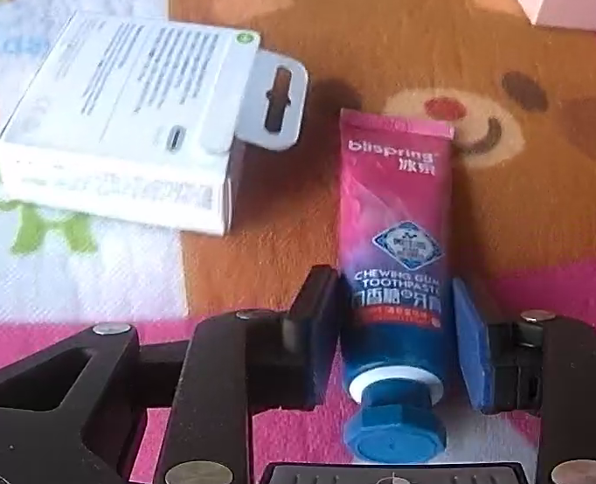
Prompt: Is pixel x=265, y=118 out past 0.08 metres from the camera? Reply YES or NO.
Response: YES

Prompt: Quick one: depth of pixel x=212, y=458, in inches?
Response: 2.8 inches

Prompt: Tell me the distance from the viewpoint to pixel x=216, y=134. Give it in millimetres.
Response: 176 millimetres

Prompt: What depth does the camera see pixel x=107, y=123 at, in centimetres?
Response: 17.5 centimetres

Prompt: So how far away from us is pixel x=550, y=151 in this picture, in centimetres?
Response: 22.2 centimetres

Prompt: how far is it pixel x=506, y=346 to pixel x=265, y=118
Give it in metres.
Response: 0.107 metres

